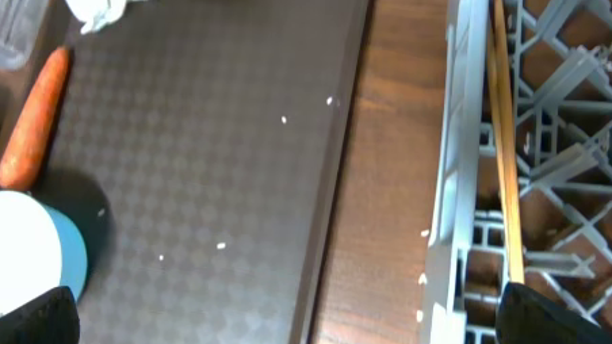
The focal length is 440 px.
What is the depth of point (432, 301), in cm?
25.4
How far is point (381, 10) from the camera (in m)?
0.354
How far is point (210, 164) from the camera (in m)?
0.358
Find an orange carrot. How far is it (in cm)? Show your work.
Pixel: (29, 138)
Opposite edges: (21, 113), (51, 123)
Apparent span = √((51 - 21)² + (123 - 113)²) = 32 px
True span ≈ 2.6 cm
Depth = focal length × true span / apparent span = 440 × 2.6 / 32 = 35.8 cm
